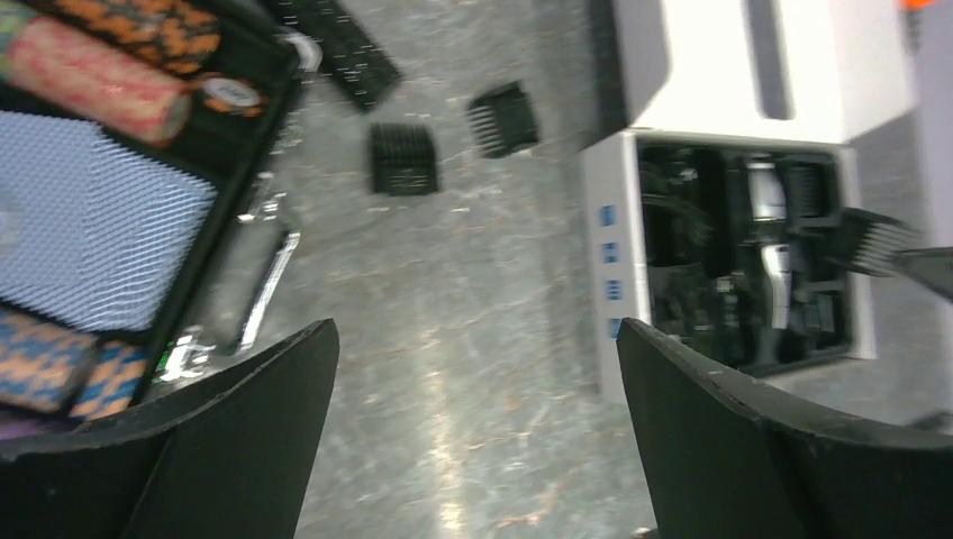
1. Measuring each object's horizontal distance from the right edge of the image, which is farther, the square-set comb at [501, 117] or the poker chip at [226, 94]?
The poker chip.
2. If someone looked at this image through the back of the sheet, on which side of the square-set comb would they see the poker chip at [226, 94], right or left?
Right.
